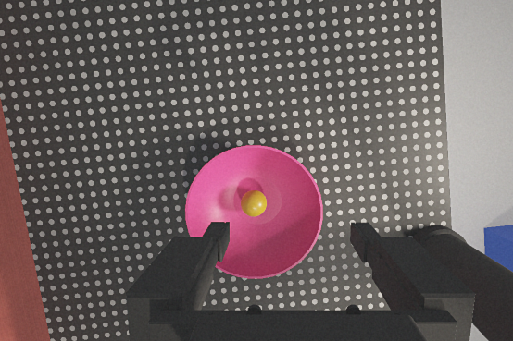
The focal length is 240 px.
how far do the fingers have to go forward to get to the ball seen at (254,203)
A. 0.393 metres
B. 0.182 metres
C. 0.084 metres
B. 0.182 metres
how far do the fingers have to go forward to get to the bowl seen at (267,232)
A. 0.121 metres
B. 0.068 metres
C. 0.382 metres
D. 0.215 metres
D. 0.215 metres
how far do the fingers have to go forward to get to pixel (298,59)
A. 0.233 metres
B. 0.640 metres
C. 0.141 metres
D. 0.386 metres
A. 0.233 metres
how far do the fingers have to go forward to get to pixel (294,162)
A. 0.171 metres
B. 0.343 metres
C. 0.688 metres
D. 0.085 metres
A. 0.171 metres
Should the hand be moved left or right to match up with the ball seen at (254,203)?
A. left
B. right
A. left
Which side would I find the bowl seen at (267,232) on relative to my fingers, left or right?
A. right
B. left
B. left
